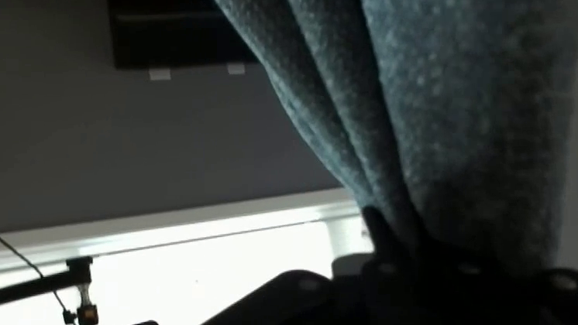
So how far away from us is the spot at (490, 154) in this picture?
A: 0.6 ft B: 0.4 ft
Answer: B
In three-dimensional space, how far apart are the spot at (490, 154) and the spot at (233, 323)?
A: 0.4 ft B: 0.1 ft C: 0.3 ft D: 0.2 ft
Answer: D
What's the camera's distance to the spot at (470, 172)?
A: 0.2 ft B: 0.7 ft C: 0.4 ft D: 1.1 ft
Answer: C
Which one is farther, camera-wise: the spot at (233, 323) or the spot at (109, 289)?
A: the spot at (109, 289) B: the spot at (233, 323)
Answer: A
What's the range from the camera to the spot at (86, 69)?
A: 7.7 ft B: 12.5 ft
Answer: A
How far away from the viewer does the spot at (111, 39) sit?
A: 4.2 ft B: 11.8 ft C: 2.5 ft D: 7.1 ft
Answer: D
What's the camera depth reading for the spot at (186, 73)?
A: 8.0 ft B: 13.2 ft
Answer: A
